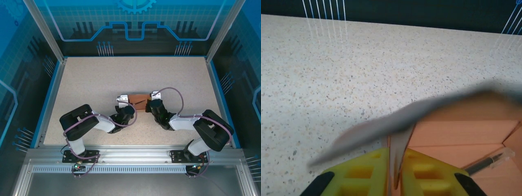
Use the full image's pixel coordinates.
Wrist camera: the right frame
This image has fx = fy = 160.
- the thin dark pen located at 489,161 L/R of the fingertips: right
- tool-frame up/down offset to the thin dark pen located at 489,161: down 68 mm
- the thin dark pen located at 489,161 along-axis offset from the fingertips: 56 mm
